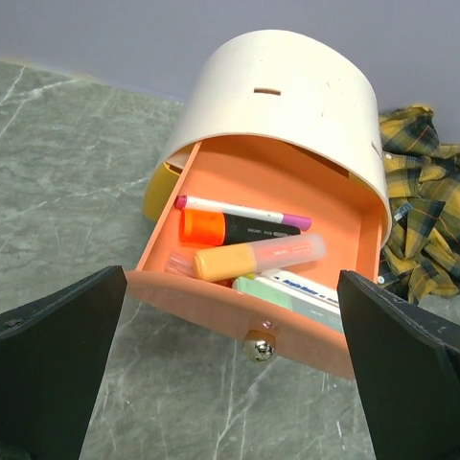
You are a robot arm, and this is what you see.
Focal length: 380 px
Prompt: For this image, determine the depth of the highlighter at <221, 263>. A rough figure will do. Say it as you would aloud.
Response: Ten inches.

